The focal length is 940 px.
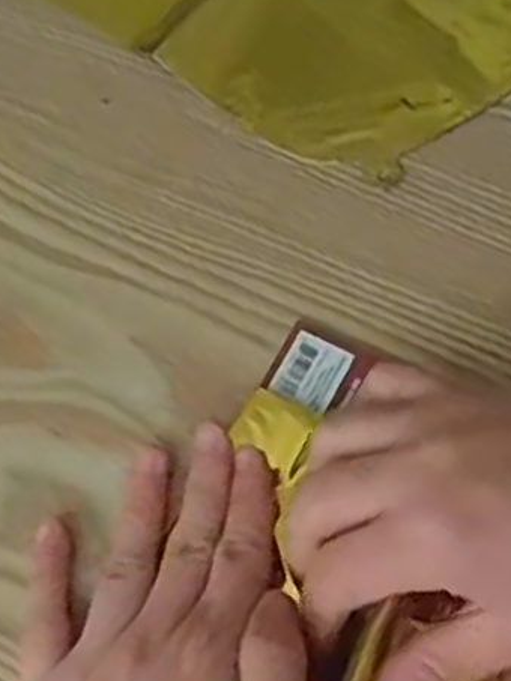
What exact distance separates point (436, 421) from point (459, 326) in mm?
77

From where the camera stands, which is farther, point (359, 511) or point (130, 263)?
point (130, 263)

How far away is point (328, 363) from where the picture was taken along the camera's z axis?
339 millimetres

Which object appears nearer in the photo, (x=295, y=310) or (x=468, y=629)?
(x=468, y=629)

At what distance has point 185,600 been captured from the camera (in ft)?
0.940

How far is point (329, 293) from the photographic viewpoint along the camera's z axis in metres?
0.355

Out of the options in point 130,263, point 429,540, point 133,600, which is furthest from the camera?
point 130,263

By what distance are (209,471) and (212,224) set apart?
0.104 meters

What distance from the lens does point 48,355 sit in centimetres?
35.0

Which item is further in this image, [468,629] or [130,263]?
[130,263]

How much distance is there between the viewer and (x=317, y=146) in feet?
1.243

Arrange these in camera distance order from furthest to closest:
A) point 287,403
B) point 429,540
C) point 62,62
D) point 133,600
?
point 62,62, point 287,403, point 133,600, point 429,540

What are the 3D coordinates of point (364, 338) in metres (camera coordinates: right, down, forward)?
(0.040, -0.001, 0.346)

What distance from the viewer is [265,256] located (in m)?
0.363

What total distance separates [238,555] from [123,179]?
0.544 ft

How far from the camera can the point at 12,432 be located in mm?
338

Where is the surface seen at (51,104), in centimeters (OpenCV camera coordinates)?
(-8.6, -10.0, 39.8)

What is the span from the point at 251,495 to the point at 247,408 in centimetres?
3.9

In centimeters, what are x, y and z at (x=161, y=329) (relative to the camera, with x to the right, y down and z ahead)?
(-3.5, -0.4, 35.2)

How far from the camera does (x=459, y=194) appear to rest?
36.9 cm

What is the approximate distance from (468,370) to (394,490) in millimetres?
87

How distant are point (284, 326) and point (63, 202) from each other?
0.344ft

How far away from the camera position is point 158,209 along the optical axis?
37.5cm
